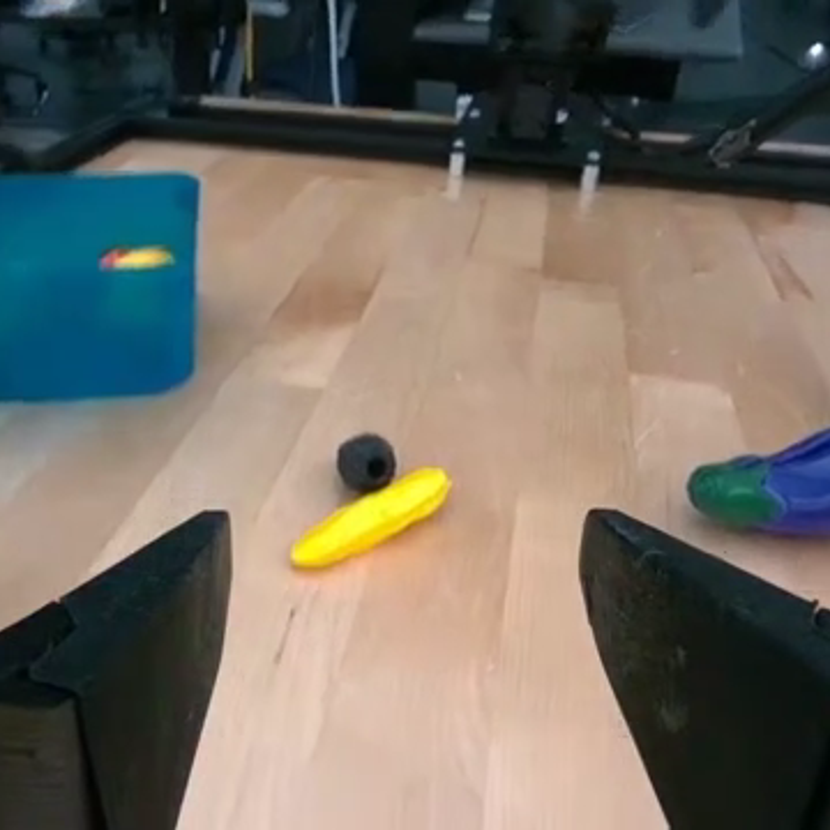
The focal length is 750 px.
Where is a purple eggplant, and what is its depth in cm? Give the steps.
Pixel: (821, 487)
Opposite edges: (785, 451), (810, 535)
Size in pixels = sqrt((810 - 785)**2 + (535 - 451)**2) = 88 px
Real size ~ 3.0 cm
Depth = focal length * real size / size in pixels = 750 * 3.0 / 88 = 25.6 cm
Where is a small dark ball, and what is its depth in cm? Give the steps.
Pixel: (367, 453)
Opposite edges: (337, 463), (395, 463)
Size in pixels = 395 - 337 = 58 px
Real size ~ 2.2 cm
Depth = focal length * real size / size in pixels = 750 * 2.2 / 58 = 28.4 cm
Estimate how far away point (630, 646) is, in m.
0.083
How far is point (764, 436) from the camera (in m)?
0.323
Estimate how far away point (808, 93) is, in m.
0.528
